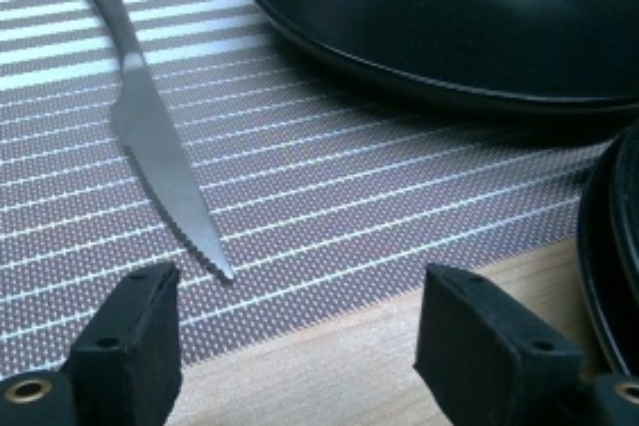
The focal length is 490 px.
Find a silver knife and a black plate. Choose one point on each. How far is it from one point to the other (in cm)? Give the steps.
Silver knife: pixel (162, 146), depth ~ 18.2 cm
Black plate: pixel (497, 44), depth ~ 23.0 cm
Offset in the image plane ~ 16.0 cm
Depth offset = 23.0 - 18.2 = 4.8 cm
Straight-line distance = sqrt(offset in the image plane**2 + depth offset**2) = sqrt(16.0**2 + 4.8**2) = 16.7 cm
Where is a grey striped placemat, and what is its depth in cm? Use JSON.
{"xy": [338, 171], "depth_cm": 17.8}
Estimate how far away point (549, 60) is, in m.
0.22
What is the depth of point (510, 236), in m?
0.16
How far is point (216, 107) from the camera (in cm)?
20.1
